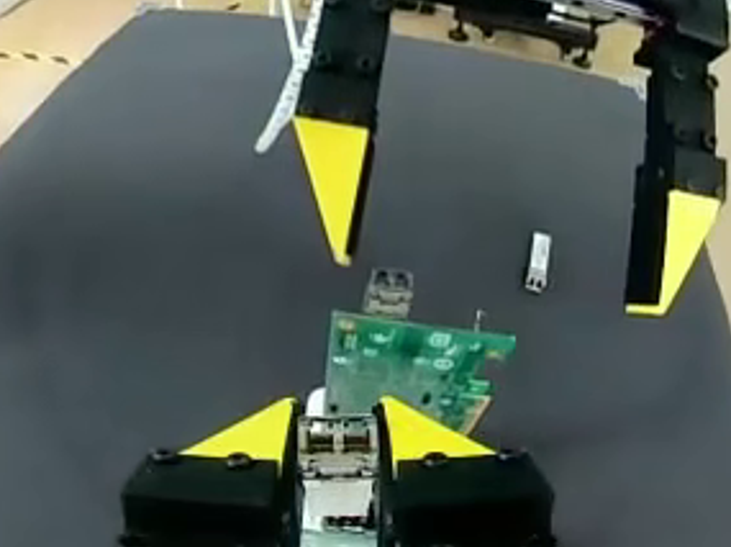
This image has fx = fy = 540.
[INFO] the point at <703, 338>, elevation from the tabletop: 0 centimeters.
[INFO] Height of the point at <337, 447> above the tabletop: 18 centimeters.
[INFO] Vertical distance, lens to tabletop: 30 centimeters.
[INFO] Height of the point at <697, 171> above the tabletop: 22 centimeters.
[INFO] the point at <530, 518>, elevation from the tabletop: 21 centimeters.
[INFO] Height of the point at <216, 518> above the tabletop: 21 centimeters.
